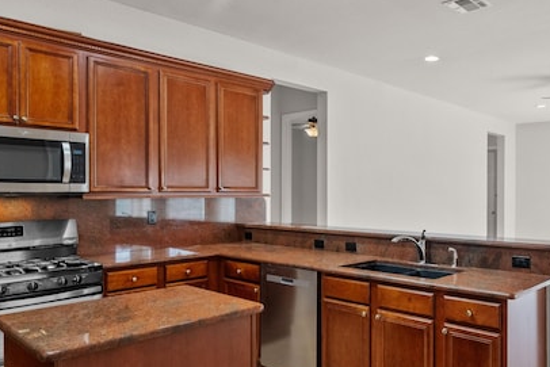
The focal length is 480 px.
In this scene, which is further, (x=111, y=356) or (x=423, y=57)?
(x=423, y=57)

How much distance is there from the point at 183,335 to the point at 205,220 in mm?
2722

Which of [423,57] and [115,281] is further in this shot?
[423,57]

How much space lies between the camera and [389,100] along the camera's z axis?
6.33 metres

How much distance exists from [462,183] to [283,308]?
5.34m

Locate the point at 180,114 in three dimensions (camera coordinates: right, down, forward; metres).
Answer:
(-0.75, -0.55, 3.92)

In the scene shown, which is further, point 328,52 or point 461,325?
point 328,52

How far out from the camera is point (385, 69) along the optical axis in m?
5.62

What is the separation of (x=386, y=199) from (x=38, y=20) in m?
4.30

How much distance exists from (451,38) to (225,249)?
291 centimetres

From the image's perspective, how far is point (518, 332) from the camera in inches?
89.9

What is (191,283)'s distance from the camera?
143 inches

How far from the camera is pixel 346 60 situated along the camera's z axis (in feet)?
17.3

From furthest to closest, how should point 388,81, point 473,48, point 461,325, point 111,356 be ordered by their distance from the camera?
point 388,81
point 473,48
point 461,325
point 111,356

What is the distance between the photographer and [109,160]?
3.52 m

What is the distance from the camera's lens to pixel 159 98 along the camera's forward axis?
379 cm

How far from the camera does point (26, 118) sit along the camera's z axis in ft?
10.2

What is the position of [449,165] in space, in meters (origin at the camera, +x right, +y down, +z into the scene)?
(2.74, -0.27, 7.34)

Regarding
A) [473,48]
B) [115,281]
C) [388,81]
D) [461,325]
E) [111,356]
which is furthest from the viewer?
[388,81]

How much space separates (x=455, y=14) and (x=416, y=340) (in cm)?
275

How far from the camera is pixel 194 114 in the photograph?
158 inches

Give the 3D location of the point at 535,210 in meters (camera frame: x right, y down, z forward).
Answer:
(5.23, 0.54, 9.20)

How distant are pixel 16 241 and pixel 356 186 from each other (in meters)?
3.69
